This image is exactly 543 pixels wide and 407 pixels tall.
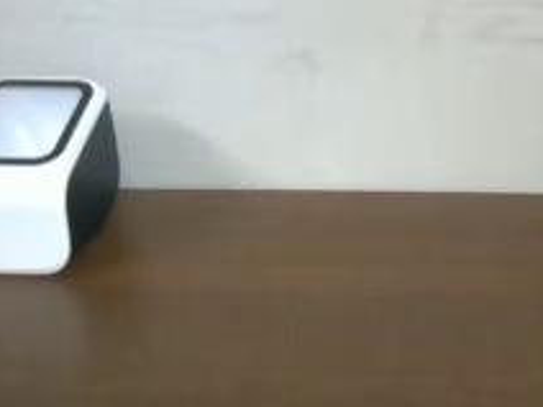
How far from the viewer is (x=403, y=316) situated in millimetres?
467

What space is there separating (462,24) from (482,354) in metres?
0.257

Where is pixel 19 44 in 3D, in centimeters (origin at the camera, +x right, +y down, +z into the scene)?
(-17.1, -10.9, 64.4)

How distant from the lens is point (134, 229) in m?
0.602

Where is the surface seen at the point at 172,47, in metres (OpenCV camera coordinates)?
(-0.065, -0.108, 0.623)

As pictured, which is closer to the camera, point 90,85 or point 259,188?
point 90,85

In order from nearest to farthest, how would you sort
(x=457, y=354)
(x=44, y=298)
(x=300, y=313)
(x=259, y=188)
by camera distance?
1. (x=457, y=354)
2. (x=300, y=313)
3. (x=44, y=298)
4. (x=259, y=188)

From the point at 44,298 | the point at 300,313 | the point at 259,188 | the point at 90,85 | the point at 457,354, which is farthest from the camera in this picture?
the point at 259,188

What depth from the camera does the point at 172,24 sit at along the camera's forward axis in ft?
2.022

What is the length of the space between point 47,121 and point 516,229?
1.030 ft

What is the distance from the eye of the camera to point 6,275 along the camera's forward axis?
55.3cm

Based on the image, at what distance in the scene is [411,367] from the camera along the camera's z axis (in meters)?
0.420

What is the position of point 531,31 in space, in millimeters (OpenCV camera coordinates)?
(181, -120, 571)

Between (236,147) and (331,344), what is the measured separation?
0.776 ft

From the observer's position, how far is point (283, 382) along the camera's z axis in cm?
41.9

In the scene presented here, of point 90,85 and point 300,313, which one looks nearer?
point 300,313

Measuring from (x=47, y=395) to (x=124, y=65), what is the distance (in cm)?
28.3

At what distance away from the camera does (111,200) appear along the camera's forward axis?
61.0cm

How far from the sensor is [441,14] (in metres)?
0.578

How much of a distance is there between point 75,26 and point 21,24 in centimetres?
3.7

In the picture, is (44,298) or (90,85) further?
(90,85)

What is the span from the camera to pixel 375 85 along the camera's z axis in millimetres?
607

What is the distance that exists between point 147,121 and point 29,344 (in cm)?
22.5
